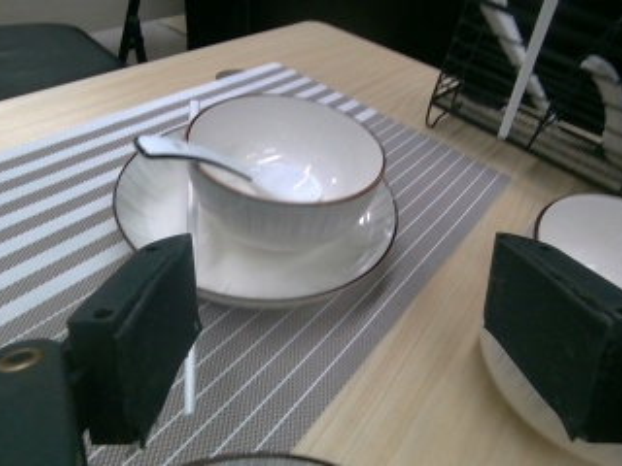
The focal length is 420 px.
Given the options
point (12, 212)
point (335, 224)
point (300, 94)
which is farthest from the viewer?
point (300, 94)

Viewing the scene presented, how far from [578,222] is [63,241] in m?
0.293

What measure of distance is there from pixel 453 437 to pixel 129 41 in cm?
101.5

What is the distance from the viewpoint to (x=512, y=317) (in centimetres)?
9.1

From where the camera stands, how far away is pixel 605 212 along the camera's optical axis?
0.715 feet

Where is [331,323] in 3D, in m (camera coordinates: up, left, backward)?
(-0.053, -0.012, -0.249)

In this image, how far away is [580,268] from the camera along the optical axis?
3.20 inches

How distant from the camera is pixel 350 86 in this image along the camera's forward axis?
49.3 centimetres

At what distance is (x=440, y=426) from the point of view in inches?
8.48

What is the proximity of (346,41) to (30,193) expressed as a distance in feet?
1.534

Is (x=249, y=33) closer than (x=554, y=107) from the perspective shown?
No

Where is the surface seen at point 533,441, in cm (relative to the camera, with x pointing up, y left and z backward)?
(-10.7, -11.4, -21.8)

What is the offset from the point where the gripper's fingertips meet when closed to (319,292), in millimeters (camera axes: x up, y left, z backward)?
(-24, 3, -108)

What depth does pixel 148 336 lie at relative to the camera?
0.234 feet

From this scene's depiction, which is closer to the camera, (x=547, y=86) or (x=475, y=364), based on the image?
(x=475, y=364)

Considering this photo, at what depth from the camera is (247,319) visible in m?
0.241

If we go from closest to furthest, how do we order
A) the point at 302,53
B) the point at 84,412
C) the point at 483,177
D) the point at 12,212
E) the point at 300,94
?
1. the point at 84,412
2. the point at 12,212
3. the point at 483,177
4. the point at 300,94
5. the point at 302,53

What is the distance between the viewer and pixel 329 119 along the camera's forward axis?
0.930 feet

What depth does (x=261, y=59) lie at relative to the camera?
1.666 ft

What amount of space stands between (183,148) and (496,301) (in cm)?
16.4

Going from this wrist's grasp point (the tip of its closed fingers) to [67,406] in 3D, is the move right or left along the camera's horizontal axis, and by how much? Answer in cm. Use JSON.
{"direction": "left", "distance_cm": 3.8}

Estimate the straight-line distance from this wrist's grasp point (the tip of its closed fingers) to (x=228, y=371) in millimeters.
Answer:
131

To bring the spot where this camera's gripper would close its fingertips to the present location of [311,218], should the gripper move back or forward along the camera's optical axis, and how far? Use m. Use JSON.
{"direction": "forward", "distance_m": 0.099}

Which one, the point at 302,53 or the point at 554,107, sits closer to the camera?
the point at 554,107

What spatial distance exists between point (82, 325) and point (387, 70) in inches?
21.67

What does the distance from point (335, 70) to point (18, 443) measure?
525 mm

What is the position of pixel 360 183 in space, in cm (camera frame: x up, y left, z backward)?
(3.1, -3.0, -26.1)
